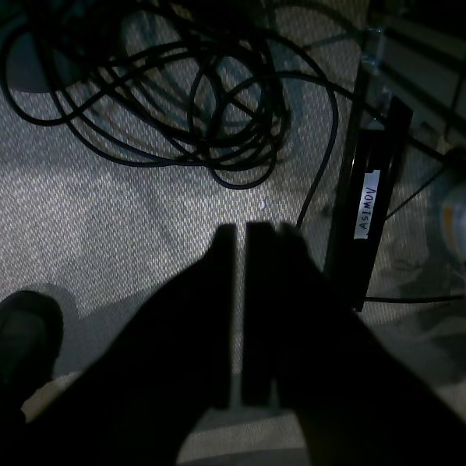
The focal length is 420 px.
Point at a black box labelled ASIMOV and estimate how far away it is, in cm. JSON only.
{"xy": [372, 206], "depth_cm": 62.5}
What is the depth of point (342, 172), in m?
0.64
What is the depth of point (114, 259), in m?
0.75
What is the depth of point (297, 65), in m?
0.57
